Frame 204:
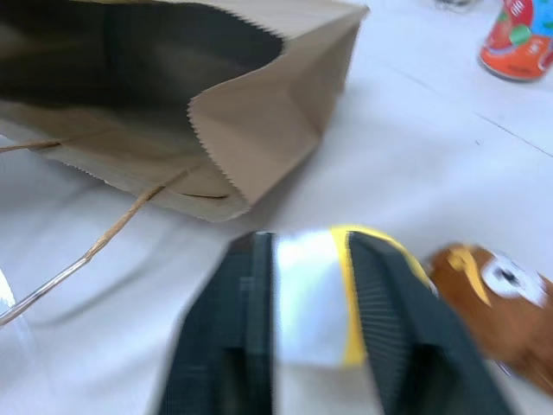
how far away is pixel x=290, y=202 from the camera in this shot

Roughly 236 mm

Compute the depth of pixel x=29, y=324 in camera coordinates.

Roughly 188 mm

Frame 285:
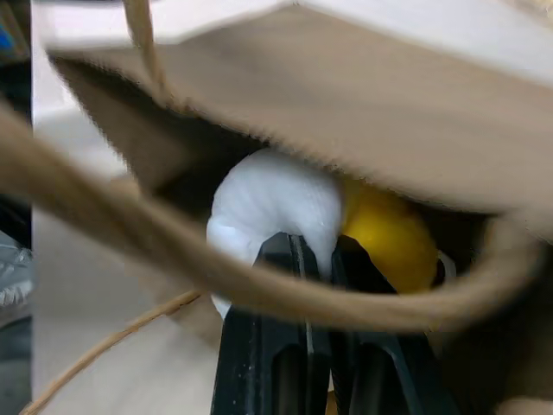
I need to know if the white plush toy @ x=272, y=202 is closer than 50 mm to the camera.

Nope

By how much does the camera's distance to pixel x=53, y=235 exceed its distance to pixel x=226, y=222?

Roughly 132 mm

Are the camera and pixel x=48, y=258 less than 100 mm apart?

Nope

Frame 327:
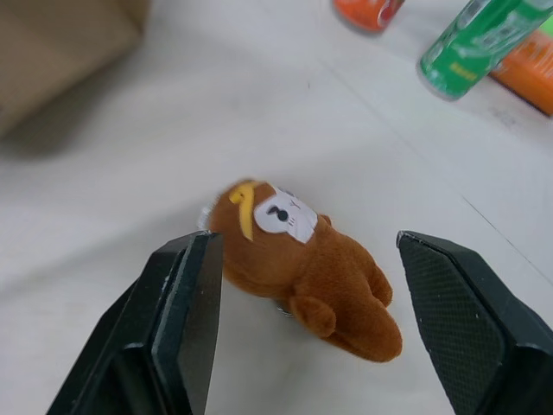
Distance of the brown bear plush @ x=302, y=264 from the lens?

Roughly 153 mm

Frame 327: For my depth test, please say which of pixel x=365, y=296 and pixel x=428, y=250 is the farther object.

Pixel x=365, y=296

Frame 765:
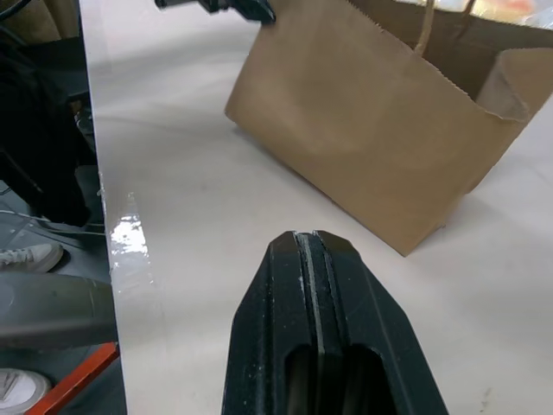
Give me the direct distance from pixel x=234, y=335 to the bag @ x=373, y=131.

Roughly 200 mm

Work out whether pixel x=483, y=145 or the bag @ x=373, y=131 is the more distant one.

The bag @ x=373, y=131

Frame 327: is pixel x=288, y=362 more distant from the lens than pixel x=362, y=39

Nope

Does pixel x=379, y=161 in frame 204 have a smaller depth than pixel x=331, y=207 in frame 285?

Nope

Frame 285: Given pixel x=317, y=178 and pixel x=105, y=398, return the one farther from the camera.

Pixel x=105, y=398

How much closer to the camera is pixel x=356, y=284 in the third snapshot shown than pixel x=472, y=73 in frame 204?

179 mm

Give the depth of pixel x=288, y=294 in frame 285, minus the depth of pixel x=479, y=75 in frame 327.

-240 mm

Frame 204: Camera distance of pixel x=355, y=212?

Roughly 230 mm

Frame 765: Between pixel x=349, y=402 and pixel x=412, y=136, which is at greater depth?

Pixel x=412, y=136

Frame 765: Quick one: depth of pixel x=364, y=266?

Roughly 74 mm

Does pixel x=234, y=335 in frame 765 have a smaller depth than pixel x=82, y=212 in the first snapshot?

Yep

